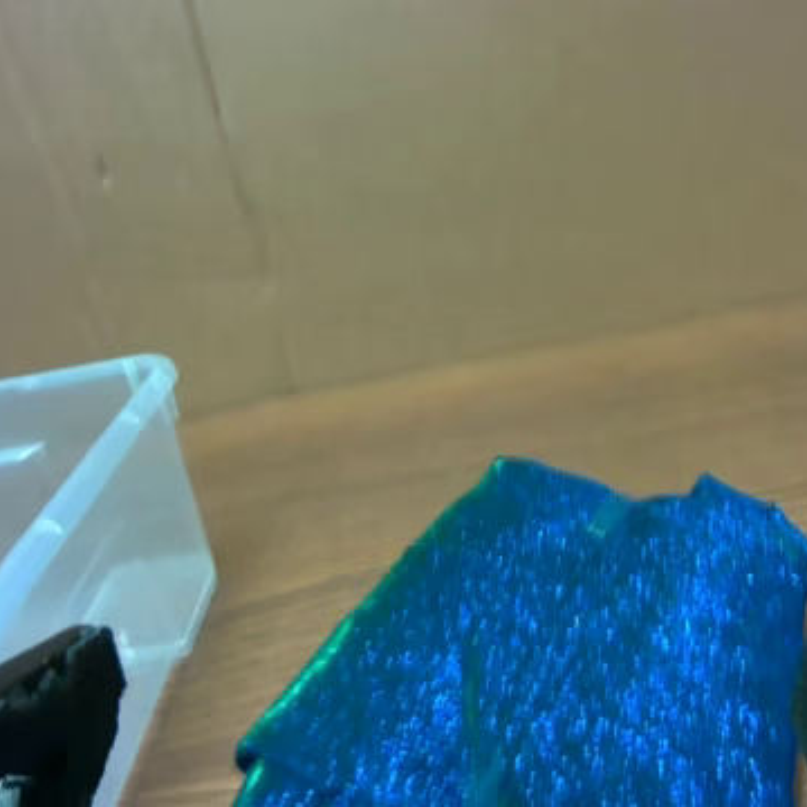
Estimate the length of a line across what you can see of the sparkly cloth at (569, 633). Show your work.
Actual span: about 19.7 cm
Opposite edges: (335, 633), (801, 633)
Span in the image = 801 - 335 = 466 px
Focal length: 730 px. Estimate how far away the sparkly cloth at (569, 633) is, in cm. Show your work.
Distance = focal length * actual span / span in the image = 730 * 19.7 / 466 = 30.9 cm
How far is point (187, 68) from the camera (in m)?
0.536
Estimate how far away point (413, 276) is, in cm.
61.9
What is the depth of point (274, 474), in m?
0.537
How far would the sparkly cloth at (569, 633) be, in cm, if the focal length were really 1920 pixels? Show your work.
Distance = focal length * actual span / span in the image = 1920 * 19.7 / 466 = 81.2 cm
